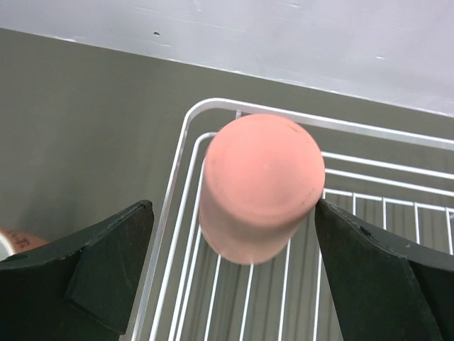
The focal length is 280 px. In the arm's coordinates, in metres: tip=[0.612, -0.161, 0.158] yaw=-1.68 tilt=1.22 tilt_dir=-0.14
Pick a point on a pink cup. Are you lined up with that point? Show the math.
Pink cup: pixel (259, 188)
Where the gripper would land if lowered straight down: (232, 206)
Offset right in the image ≈ 0.009 m
Offset up in the image ≈ 0.002 m
Image right, in the arm's axes = (cos(yaw), sin(yaw)) = (cos(-1.68), sin(-1.68)) = (-0.109, -0.994)
Image up, in the arm's axes = (-sin(yaw), cos(yaw)) = (0.994, -0.109)
Move = offset right × image right + offset up × image up = 0.009 × (-0.109, -0.994) + 0.002 × (0.994, -0.109) = (0.001, -0.009) m
Goal = tip + move = (0.612, -0.161) + (0.001, -0.009) = (0.613, -0.170) m
Length of the move = √(0.001² + (-0.009)²) = 0.009 m
Lined up (within 0.02 m)? 0.009 < 0.02, so yes
